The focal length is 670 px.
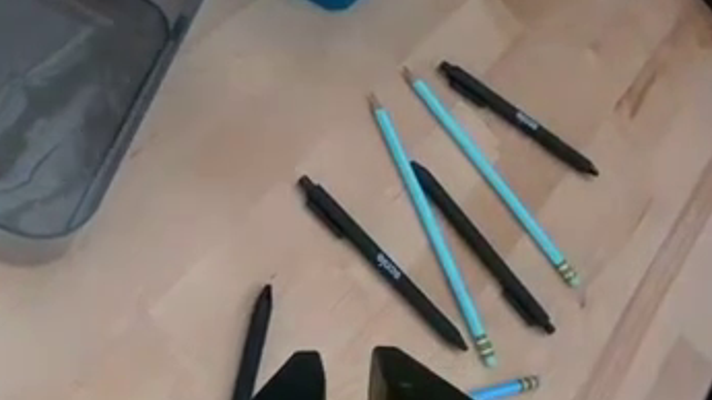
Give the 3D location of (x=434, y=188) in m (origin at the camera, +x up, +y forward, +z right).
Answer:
(0.006, 0.443, 0.048)

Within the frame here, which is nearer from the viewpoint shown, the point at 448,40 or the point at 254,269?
the point at 254,269

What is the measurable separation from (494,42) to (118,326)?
34.4cm

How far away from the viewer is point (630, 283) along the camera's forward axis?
1.670 ft

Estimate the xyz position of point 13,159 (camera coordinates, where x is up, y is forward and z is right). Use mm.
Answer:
(21, 328, -177)

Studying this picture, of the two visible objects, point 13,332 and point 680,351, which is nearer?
point 13,332

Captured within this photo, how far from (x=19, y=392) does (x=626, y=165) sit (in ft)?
1.509

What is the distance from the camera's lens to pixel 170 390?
0.328m

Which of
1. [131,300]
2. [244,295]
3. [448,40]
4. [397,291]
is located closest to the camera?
[131,300]

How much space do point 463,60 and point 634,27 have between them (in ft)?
0.638

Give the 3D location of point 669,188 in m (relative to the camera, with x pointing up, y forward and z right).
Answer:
(0.007, 0.564, 0.244)

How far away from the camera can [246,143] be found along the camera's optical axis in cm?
39.5

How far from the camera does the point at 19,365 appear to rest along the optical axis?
297 millimetres

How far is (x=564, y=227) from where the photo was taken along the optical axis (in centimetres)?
49.5

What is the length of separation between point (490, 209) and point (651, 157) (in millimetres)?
176

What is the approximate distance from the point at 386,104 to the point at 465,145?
0.062 meters

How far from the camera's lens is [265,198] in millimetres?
389

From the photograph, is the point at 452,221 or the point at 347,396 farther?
the point at 452,221

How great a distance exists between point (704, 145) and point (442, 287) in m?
0.309

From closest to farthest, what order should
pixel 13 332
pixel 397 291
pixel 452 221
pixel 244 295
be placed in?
pixel 13 332 < pixel 244 295 < pixel 397 291 < pixel 452 221

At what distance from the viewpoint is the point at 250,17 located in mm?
425

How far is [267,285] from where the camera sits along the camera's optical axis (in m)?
0.368

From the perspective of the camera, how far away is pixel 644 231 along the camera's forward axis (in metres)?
0.534
